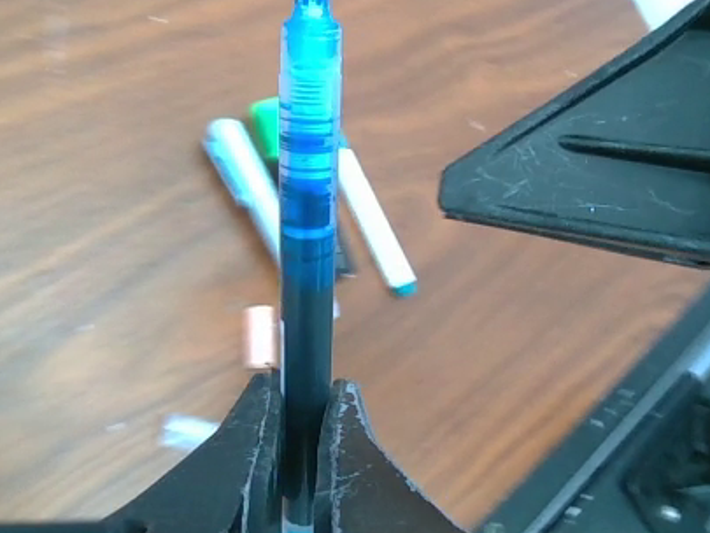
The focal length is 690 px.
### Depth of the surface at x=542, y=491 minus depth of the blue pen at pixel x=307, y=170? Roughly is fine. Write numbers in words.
Thirty-two centimetres

